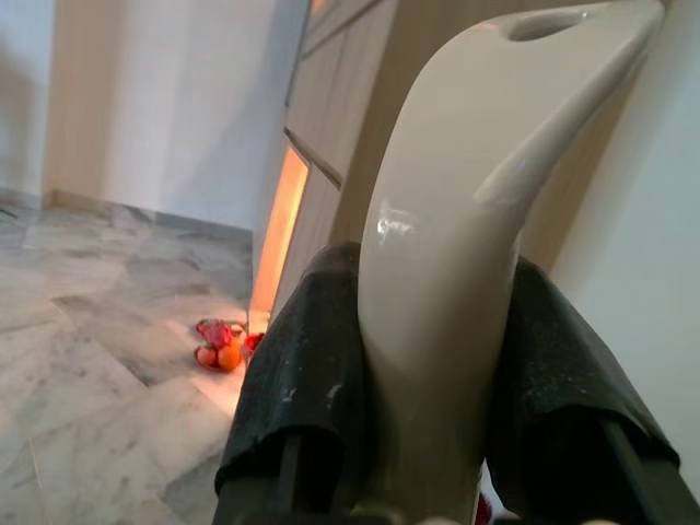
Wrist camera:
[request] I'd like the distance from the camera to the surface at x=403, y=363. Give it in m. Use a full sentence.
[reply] The distance from the camera to the surface at x=403, y=363 is 0.061 metres.
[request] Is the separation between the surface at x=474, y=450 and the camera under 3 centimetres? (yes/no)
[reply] No.
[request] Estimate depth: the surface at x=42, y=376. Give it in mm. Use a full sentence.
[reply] Along the camera's viewing axis, the surface at x=42, y=376 is 1218 millimetres out.
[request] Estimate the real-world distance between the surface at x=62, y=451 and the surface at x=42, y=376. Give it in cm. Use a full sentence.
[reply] The distance from the surface at x=62, y=451 to the surface at x=42, y=376 is 29.8 centimetres.
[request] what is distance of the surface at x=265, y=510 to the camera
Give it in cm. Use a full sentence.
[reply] The z-distance from the camera to the surface at x=265, y=510 is 8.0 centimetres.
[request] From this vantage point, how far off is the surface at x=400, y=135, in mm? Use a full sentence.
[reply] In camera coordinates, the surface at x=400, y=135 has a depth of 66 millimetres.
